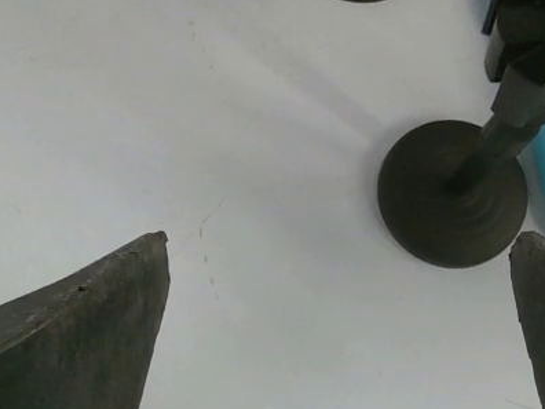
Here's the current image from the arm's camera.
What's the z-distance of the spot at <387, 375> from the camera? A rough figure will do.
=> I'd estimate 39 cm.
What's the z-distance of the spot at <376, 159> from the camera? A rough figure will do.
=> I'd estimate 43 cm.
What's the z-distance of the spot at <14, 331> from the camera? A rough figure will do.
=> I'd estimate 9 cm.
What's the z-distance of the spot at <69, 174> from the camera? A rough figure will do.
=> I'd estimate 44 cm.
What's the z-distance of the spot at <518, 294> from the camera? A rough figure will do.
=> I'd estimate 14 cm.
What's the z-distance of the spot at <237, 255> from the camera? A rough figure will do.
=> I'd estimate 42 cm.
